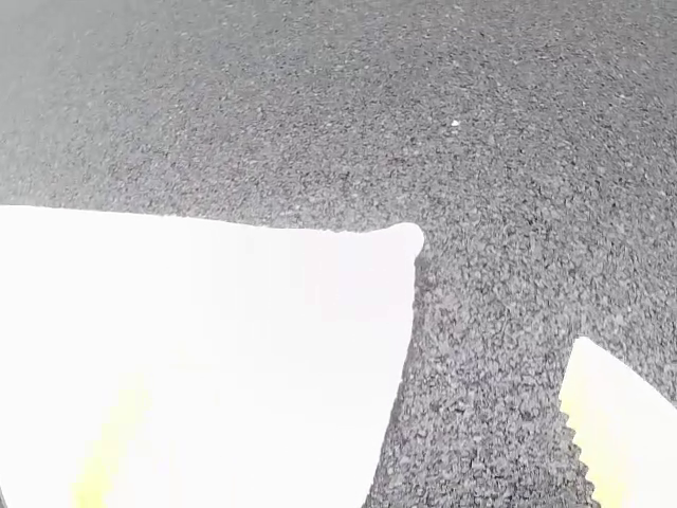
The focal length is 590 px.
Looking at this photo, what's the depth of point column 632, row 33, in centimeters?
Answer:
~22.4 centimeters
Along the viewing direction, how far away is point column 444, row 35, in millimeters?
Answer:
~244 millimeters
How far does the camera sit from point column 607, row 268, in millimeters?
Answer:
~165 millimeters
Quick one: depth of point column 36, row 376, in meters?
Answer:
~0.190 meters
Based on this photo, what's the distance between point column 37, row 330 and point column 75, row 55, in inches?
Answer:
~8.5 inches
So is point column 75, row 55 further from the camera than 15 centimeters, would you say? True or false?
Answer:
true
